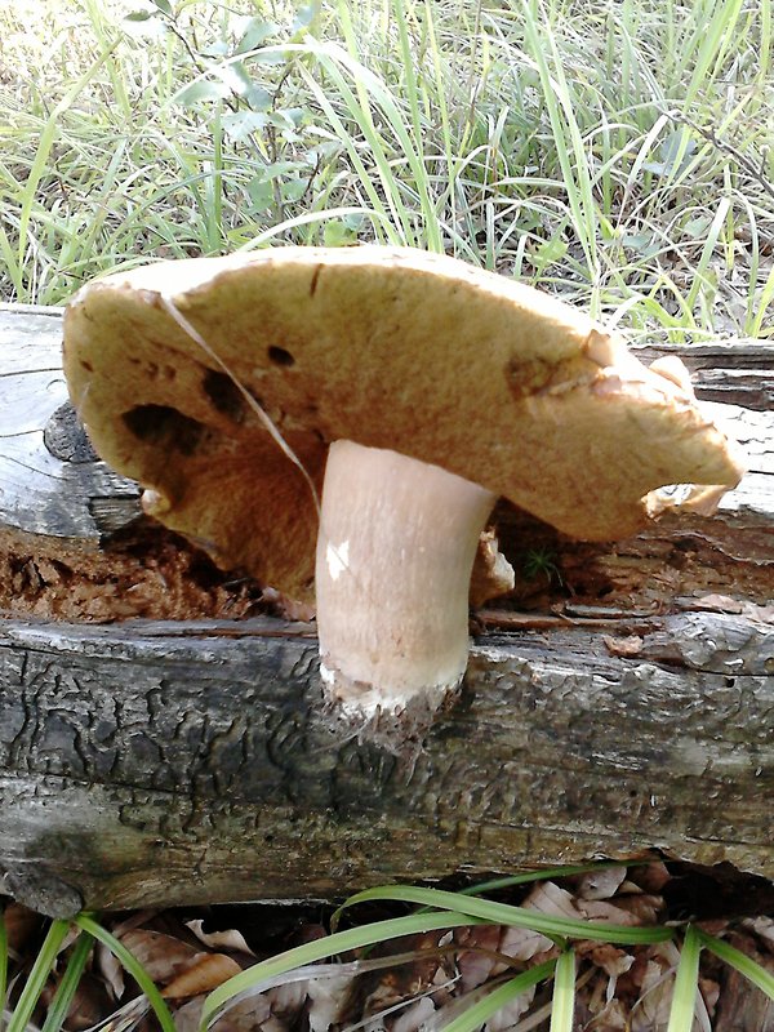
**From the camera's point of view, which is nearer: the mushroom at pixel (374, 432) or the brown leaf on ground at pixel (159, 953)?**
Of the mushroom at pixel (374, 432) and the brown leaf on ground at pixel (159, 953), the one in front from the camera's view is the mushroom.

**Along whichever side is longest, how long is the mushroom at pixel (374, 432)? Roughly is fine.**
Judging from the image, the mushroom at pixel (374, 432) is about 162 millimeters long.

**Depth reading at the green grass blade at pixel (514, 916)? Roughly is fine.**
The green grass blade at pixel (514, 916) is at a depth of 353 millimeters.

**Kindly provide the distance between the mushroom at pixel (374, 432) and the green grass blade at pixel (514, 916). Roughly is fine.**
The segment joining the mushroom at pixel (374, 432) and the green grass blade at pixel (514, 916) has a length of 164 millimeters.

